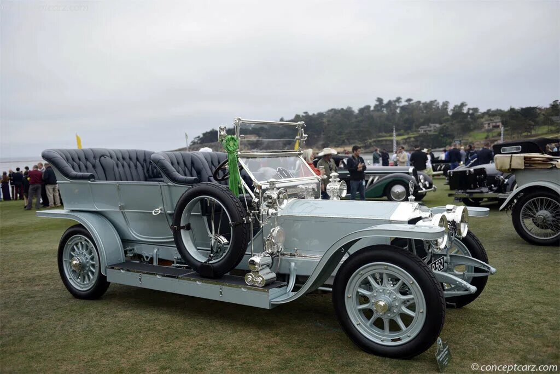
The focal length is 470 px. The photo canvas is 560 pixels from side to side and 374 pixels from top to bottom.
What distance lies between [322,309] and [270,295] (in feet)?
3.30

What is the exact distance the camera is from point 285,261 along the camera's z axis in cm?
435

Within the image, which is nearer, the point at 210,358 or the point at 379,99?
the point at 210,358

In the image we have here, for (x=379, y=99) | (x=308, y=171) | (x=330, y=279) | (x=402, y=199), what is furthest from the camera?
(x=379, y=99)

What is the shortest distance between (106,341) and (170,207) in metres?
1.47

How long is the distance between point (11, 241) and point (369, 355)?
8769 mm

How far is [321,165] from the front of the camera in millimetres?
9953

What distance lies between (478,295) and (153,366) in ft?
9.90

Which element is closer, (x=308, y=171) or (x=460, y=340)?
(x=460, y=340)

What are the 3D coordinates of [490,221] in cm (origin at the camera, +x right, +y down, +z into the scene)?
(442, 72, 994)

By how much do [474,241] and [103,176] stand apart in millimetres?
4444

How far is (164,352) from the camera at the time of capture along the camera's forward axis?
381cm

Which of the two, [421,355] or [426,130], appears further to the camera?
[426,130]

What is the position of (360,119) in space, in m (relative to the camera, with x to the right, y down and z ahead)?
(3.56, -3.02, 21.02)

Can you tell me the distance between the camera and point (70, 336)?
14.0 feet

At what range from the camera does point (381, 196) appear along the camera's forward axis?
46.9 feet

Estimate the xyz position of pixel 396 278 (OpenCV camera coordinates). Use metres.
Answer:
(0.94, 0.74, 3.79)

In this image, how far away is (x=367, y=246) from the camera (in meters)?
3.80

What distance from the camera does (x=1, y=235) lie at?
1059 cm

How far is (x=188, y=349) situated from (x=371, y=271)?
5.32 ft

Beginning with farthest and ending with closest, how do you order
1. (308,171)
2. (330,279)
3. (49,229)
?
(49,229) → (308,171) → (330,279)

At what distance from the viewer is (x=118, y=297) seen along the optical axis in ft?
17.9

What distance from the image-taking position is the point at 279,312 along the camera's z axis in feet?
15.5
